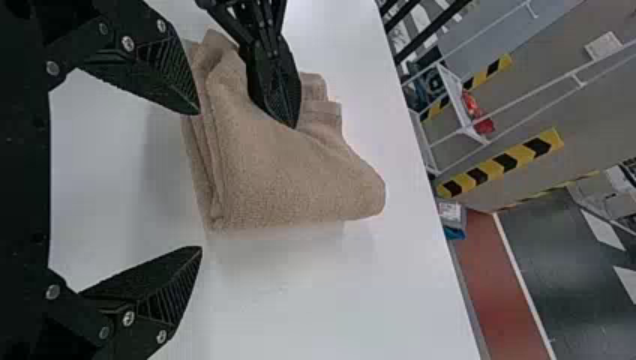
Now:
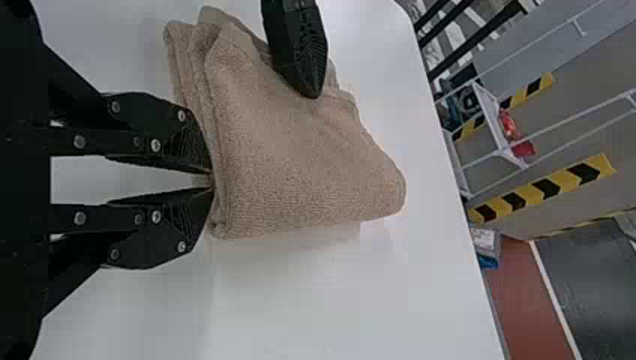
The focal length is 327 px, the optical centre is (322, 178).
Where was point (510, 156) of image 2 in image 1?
[473, 134]
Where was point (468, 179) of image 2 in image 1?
[436, 156]
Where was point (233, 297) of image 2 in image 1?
[239, 243]
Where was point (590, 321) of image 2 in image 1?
[545, 282]
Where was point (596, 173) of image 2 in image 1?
[547, 146]
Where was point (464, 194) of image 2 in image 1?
[432, 172]
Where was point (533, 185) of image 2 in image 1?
[494, 160]
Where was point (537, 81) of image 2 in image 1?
[496, 62]
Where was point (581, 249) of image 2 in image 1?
[538, 219]
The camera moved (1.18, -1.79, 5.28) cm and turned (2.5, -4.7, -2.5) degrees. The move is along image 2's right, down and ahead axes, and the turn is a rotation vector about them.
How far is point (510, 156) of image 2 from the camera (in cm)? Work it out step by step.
Same point in image 1: (473, 134)
Lens distortion: small
Without the rotation = (473, 134) rotated by (-2.5, 4.7, 2.5) degrees = (508, 154)
Disparity in x = 508 − 510 = -2 px, too small to triangulate
Depth by eye ≈ 178.6 cm
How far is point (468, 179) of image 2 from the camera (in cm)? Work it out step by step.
Same point in image 1: (436, 156)
Lens distortion: small
Without the rotation = (436, 156) rotated by (-2.5, 4.7, 2.5) degrees = (467, 176)
Disparity in y = 176 − 179 = -3 px, too small to triangulate
Depth by eye ≈ 223.6 cm
